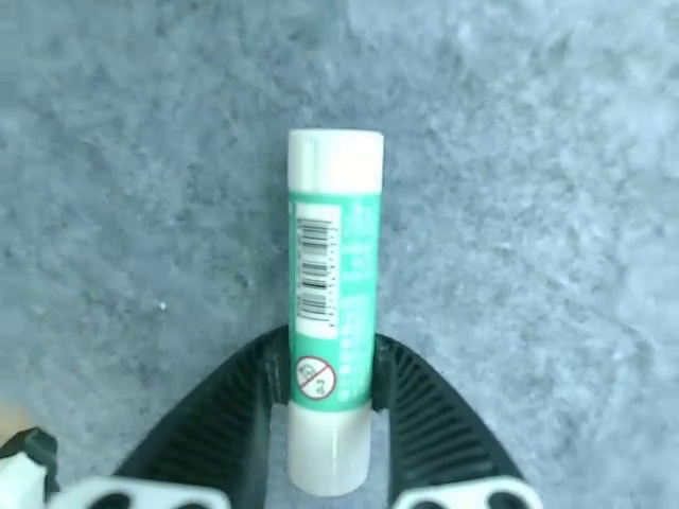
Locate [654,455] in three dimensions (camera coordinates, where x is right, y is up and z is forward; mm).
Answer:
(93, -62, 147)

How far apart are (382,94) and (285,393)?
3.01 inches

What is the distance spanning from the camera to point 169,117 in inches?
4.78

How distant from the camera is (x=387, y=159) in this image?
0.123 m

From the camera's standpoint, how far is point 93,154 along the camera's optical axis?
0.125m

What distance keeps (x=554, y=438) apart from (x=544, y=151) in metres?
0.087

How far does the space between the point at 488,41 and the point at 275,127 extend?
55 mm

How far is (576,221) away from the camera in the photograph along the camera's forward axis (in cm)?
12.6

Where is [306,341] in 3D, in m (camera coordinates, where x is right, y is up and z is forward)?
(-0.010, -0.020, 0.109)

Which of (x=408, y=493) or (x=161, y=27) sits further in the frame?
(x=161, y=27)

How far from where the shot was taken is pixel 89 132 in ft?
0.403

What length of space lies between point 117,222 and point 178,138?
0.029 meters

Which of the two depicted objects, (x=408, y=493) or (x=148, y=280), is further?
(x=148, y=280)

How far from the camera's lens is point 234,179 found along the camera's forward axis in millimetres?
126

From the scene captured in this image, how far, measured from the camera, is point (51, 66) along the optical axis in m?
0.118

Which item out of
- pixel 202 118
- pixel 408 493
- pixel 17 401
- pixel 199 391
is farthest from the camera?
pixel 17 401

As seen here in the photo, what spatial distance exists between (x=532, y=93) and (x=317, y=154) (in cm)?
5.8

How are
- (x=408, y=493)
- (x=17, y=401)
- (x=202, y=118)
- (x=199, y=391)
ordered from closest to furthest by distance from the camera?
(x=408, y=493) < (x=199, y=391) < (x=202, y=118) < (x=17, y=401)

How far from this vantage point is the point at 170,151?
0.124 metres

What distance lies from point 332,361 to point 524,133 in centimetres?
7.3

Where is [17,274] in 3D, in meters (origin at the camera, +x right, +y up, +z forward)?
(-0.095, -0.005, 0.136)

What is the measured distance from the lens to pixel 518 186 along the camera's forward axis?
124mm

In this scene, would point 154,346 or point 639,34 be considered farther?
point 154,346
